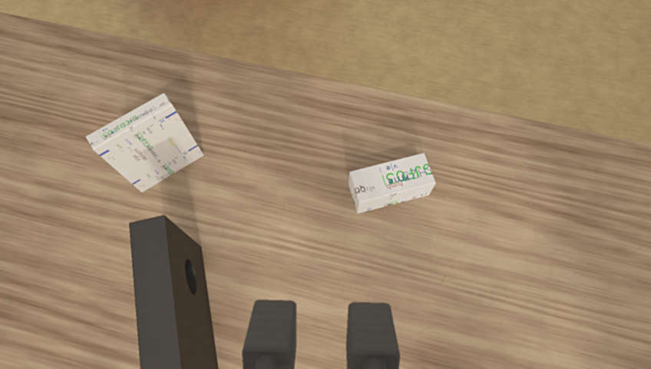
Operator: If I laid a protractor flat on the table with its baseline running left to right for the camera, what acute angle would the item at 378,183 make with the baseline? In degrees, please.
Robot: 15
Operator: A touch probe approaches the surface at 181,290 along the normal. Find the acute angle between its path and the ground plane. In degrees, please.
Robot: 0
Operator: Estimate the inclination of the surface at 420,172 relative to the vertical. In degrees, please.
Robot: 90
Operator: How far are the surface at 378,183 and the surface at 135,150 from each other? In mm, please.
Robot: 266
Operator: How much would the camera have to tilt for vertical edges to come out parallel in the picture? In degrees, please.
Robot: 68
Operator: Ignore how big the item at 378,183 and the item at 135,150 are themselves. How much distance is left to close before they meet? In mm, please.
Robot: 187
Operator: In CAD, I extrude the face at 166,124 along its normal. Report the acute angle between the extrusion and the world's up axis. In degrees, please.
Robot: 90
